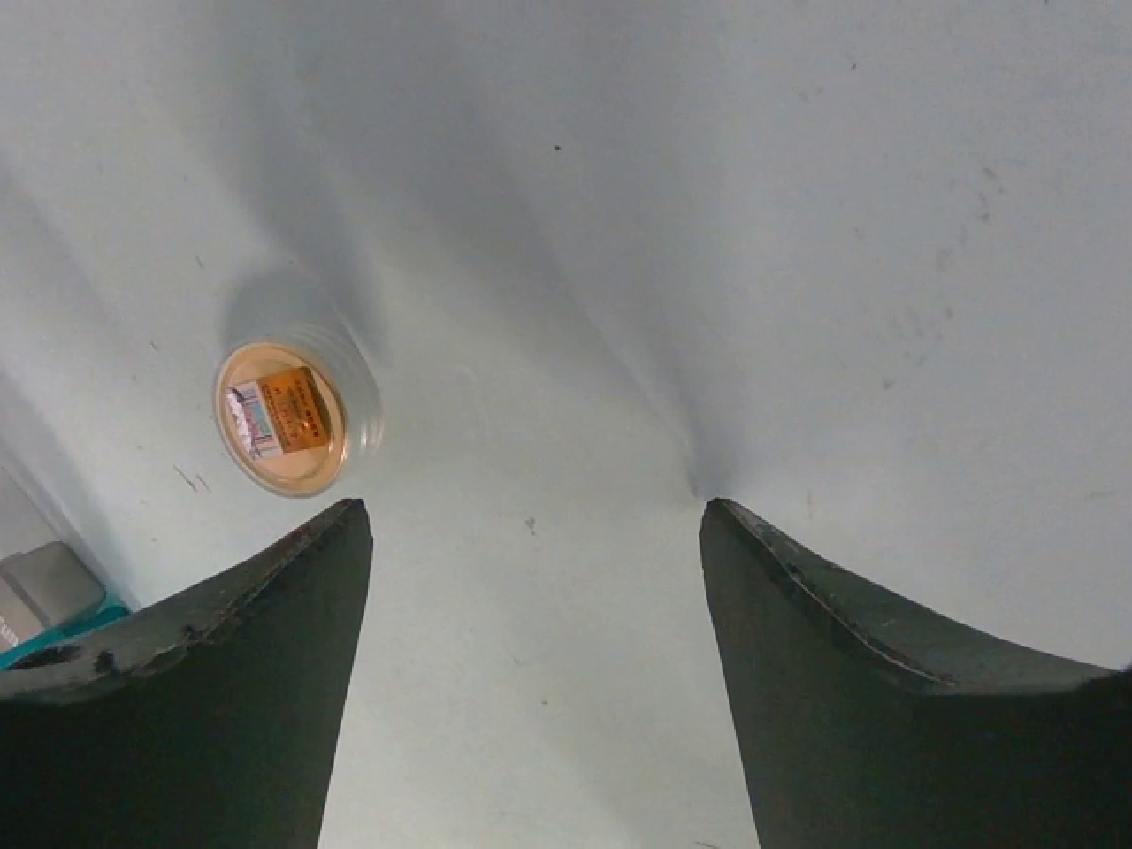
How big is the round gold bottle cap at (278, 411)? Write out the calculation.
Real size ~ 3.7 cm
Edges: (251, 344), (313, 494)
Size in pixels = sqrt((313 - 251)**2 + (494 - 344)**2) = 162 px
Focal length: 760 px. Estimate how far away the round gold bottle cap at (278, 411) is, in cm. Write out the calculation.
Depth = focal length * real size / size in pixels = 760 * 3.7 / 162 = 17.4 cm
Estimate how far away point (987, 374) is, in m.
0.13
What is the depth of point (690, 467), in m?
0.16
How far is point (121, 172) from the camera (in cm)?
18.7
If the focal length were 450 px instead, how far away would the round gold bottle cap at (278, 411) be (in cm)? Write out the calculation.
Depth = focal length * real size / size in pixels = 450 * 3.7 / 162 = 10.3 cm
